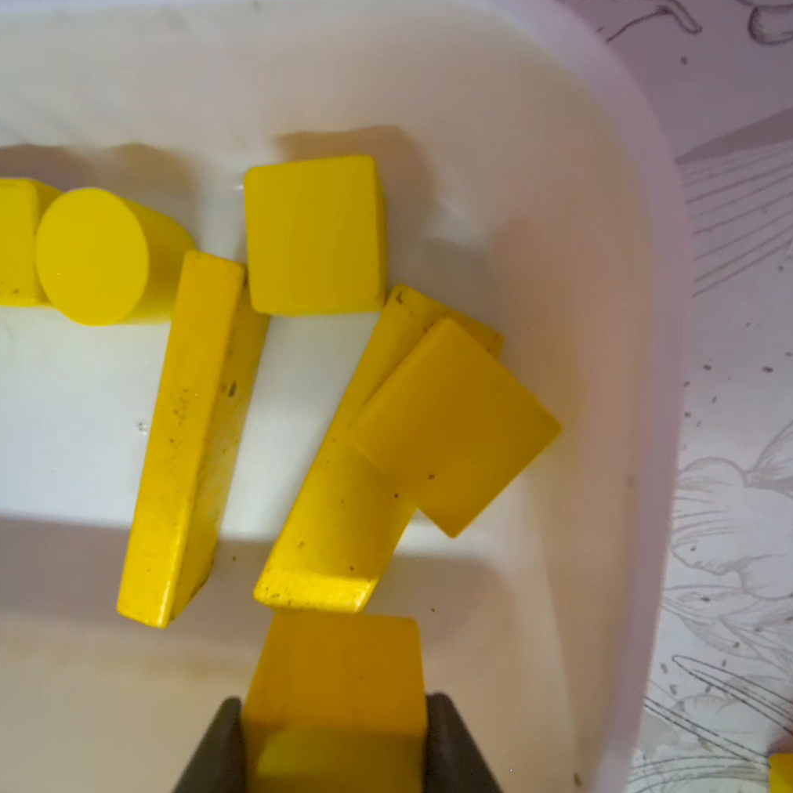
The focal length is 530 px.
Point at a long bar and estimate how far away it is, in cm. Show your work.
Pixel: (194, 430)
Opposite edges: (158, 626), (232, 262)
Span in pixels = sqrt((232 - 158)^2 + (626 - 262)^2) = 371 px
Physical span: about 9.0 cm
Distance = focal length * physical span / span in pixels = 530 * 9.0 / 371 = 12.9 cm
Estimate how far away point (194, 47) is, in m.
0.095
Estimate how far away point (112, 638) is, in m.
0.173
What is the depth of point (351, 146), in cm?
12.4
